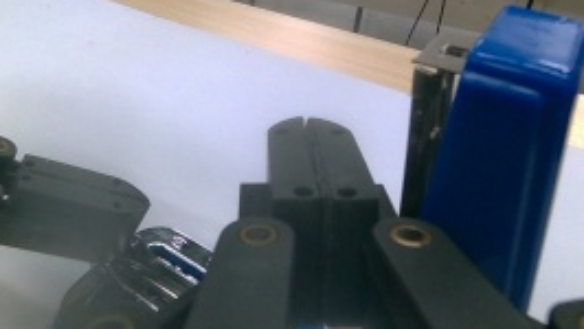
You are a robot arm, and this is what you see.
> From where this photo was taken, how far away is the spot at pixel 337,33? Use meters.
0.395 m.
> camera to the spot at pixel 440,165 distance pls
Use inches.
2.9 in.
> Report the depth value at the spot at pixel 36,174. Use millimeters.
136 mm.
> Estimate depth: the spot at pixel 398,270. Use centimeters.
6.2 cm.
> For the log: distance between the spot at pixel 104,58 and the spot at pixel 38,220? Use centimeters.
19.9 cm.
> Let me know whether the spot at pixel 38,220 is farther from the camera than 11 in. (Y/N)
N.
